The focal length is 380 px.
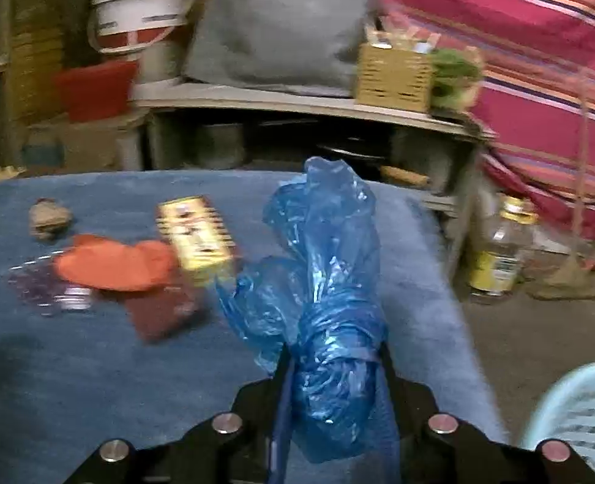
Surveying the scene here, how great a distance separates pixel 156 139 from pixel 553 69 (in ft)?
3.989

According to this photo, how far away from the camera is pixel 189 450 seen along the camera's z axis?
0.066 meters

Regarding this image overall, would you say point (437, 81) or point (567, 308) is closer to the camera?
point (437, 81)

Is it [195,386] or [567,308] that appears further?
[567,308]

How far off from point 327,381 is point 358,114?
2.255 ft

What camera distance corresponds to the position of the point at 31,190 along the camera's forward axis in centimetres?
43.8

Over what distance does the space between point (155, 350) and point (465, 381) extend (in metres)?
0.216

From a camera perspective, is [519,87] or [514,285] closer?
[519,87]

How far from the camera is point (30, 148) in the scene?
0.734 metres

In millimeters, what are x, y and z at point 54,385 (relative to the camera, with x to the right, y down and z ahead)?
(-172, 97, 209)

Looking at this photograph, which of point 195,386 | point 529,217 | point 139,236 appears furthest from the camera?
point 529,217

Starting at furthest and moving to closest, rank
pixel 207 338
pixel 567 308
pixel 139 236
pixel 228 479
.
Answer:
pixel 567 308 > pixel 139 236 > pixel 207 338 > pixel 228 479

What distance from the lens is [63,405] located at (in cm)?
19.6

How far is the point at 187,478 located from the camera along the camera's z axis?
5.8 cm

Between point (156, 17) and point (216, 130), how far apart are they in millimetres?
379

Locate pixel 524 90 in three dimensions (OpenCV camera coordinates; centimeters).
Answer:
(72.2, -50.2, 98.8)

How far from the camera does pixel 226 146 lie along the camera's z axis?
0.907m

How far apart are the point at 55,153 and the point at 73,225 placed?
502mm

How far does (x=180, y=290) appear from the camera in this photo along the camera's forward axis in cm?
25.6

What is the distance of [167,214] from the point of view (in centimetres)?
36.6

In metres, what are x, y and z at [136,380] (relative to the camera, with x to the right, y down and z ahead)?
(-0.109, 0.090, 0.222)

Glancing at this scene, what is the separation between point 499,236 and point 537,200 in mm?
322

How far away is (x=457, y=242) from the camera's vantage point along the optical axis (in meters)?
0.836
